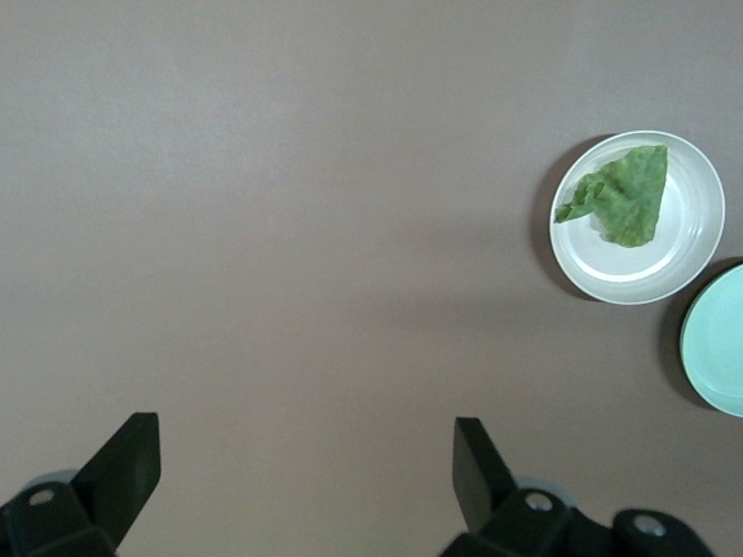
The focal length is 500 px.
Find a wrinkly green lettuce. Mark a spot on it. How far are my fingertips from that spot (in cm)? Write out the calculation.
Where the fingertips would meet: at (307, 441), depth ≈ 16.4 cm
Wrinkly green lettuce: at (623, 194), depth ≈ 56.0 cm
Ahead = object depth - fingertip depth = 56.0 - 16.4 = 39.6 cm
Right of the fingertips ≈ 33.1 cm
Down from the fingertips ≈ -12.7 cm
Distance = sqrt(ahead^2 + right^2 + down^2) = sqrt(39.6^2 + 33.1^2 + (-12.7)^2) = 53.2 cm
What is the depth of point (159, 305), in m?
0.603
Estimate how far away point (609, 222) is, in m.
0.569
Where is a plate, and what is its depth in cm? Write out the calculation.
Pixel: (614, 273)
Edge pixels: (637, 131), (637, 303)
Apparent size = 303 - 131 = 172 px
Real size ≈ 19.6 cm
Distance from the camera = focal length * real size / apparent size = 500 * 19.6 / 172 = 57.0 cm
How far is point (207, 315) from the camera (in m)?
0.605
